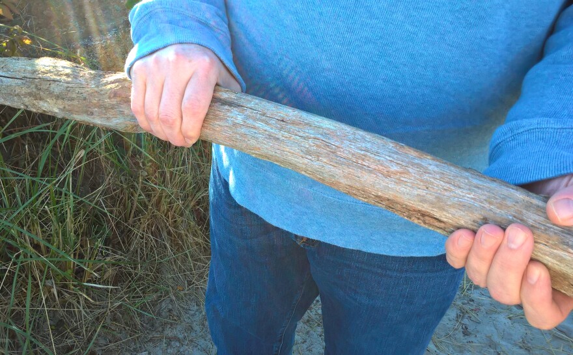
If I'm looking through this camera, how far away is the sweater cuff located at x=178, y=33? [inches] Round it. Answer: 27 inches, roughly.
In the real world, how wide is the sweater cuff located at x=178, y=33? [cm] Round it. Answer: The sweater cuff located at x=178, y=33: about 10 centimetres.
